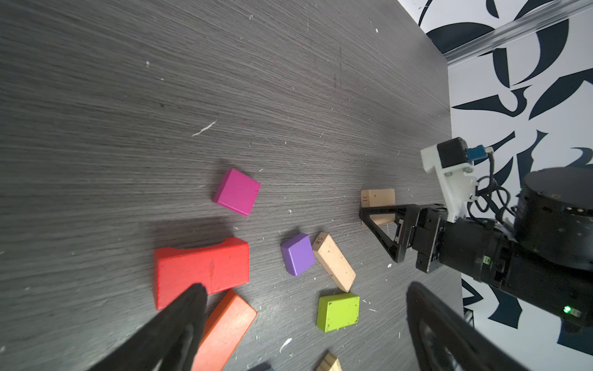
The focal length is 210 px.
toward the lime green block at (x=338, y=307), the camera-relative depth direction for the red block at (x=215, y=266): farther
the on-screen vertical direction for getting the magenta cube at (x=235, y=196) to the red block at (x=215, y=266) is down
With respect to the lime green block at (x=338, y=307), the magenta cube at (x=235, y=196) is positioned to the left in the frame.
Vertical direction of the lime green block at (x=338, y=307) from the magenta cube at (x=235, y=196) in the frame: down
